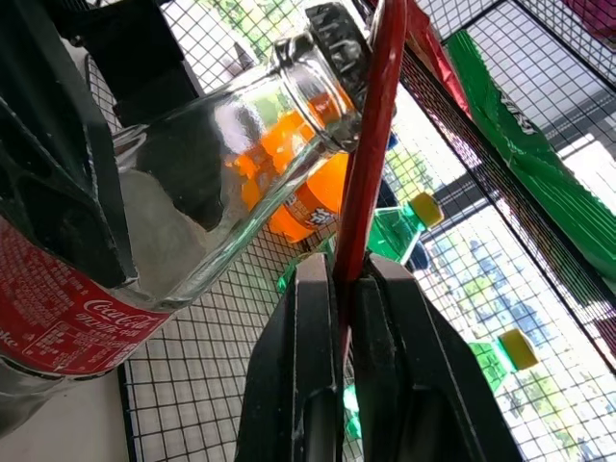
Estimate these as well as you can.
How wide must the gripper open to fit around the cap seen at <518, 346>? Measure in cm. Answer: 2.0 centimeters.
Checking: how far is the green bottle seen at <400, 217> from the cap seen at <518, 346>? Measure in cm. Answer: 14.0 centimeters.
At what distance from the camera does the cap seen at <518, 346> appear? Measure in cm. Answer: 30.1 centimeters.
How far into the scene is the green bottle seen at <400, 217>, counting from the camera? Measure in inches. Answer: 13.2 inches.
